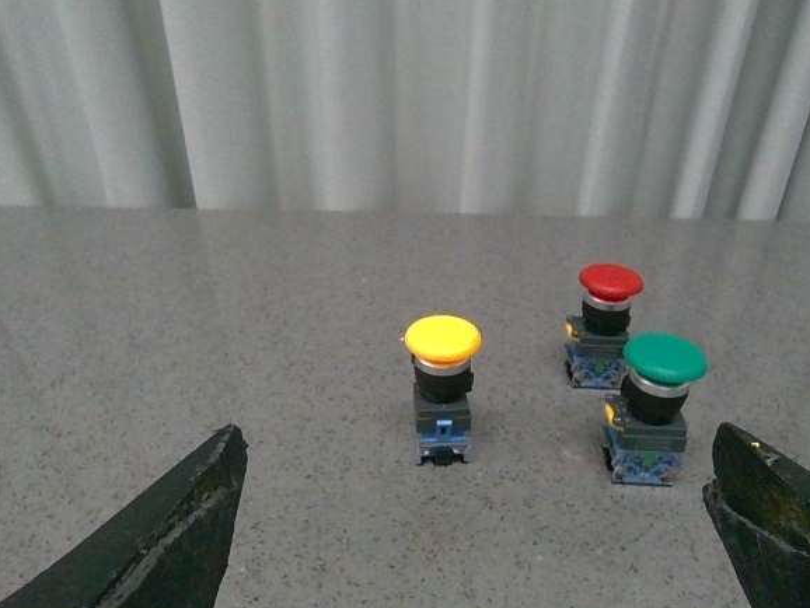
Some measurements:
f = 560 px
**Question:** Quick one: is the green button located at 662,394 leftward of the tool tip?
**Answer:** no

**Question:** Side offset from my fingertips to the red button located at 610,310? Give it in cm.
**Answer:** right by 10.8

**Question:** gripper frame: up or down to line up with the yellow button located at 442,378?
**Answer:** down

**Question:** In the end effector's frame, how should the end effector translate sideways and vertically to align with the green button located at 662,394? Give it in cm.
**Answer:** right by 10.5, down by 9.3

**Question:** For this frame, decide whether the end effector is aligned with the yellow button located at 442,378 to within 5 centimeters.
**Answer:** no

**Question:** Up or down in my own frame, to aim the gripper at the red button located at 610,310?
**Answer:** down

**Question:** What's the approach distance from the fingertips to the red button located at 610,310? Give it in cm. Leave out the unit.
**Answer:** 22.0

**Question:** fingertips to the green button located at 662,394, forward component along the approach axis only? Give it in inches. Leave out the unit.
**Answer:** 5.1

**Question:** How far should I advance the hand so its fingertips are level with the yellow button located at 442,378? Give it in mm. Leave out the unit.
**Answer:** 154

